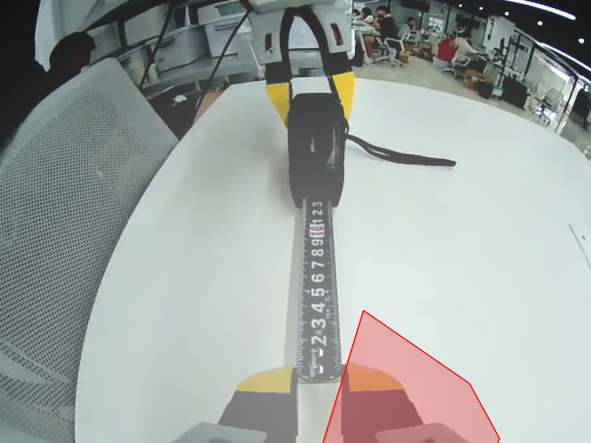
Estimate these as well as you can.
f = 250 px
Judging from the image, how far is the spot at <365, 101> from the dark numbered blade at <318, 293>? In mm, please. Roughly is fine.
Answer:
Roughly 375 millimetres
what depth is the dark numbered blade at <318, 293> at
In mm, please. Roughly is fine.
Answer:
Roughly 143 millimetres
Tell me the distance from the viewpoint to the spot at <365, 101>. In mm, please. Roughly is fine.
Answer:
Roughly 393 millimetres
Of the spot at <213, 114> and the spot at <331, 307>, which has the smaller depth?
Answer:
The spot at <331, 307>
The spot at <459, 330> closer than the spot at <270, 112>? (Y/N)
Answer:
Y
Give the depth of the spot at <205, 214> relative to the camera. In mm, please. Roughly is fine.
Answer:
Roughly 224 millimetres
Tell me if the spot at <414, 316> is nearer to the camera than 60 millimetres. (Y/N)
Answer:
N
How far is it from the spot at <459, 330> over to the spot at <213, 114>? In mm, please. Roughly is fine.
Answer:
Roughly 455 millimetres
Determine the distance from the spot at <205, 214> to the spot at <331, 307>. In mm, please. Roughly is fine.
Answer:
Roughly 150 millimetres
